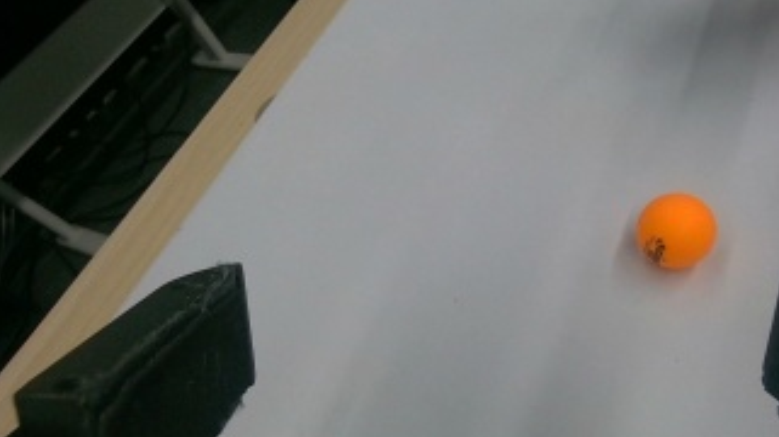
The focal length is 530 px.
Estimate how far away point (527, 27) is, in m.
0.435
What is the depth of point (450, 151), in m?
0.385
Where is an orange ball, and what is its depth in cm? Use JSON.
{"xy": [678, 226], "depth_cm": 26.6}
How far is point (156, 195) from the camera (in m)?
0.472
